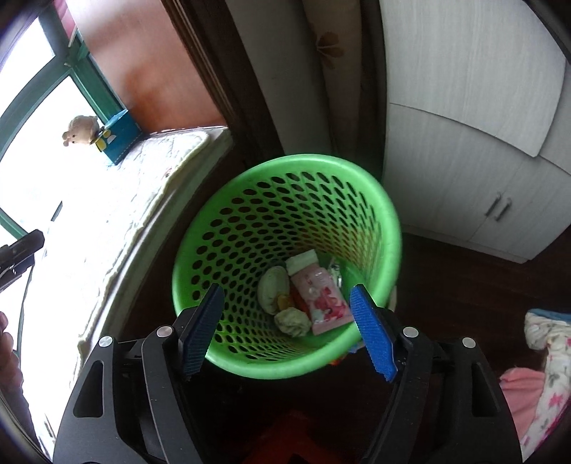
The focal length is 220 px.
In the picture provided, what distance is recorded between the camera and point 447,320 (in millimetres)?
527

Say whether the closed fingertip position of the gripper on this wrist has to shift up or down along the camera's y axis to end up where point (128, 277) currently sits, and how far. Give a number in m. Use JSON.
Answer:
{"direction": "down", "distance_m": 0.023}

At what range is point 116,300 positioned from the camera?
8.01 inches

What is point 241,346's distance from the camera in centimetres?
22.8

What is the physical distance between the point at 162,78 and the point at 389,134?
462 mm

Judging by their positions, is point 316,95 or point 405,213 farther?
point 405,213

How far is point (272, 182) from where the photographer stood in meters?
0.32

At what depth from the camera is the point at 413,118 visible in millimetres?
354

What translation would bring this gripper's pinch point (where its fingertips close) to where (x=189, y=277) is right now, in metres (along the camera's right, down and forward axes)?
(-0.130, 0.025, 0.135)

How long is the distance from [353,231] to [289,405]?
607mm

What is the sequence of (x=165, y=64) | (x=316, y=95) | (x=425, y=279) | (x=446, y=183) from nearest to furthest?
(x=165, y=64), (x=446, y=183), (x=316, y=95), (x=425, y=279)

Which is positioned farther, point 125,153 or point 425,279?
point 425,279

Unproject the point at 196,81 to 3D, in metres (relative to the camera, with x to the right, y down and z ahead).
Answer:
(-0.126, -0.207, 0.236)

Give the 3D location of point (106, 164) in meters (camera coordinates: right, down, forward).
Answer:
(-0.503, -0.183, 0.435)

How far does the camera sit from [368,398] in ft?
1.62

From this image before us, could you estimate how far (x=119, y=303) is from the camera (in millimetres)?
207

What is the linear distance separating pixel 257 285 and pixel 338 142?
50.6cm

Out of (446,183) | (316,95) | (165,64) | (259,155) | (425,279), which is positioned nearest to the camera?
(165,64)

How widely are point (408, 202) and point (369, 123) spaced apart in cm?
25.6

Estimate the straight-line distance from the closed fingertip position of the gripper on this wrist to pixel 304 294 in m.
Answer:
0.28

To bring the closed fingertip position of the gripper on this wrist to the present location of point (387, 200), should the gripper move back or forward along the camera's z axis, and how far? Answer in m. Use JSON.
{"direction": "forward", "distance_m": 0.074}

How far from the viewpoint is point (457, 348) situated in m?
0.06

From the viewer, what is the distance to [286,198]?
349mm

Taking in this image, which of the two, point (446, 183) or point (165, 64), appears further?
point (446, 183)

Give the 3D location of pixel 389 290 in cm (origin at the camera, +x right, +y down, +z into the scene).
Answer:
(8.2, 4.8, 15.9)

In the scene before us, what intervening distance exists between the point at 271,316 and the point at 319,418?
454mm

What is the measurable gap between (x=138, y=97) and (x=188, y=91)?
0.551 feet
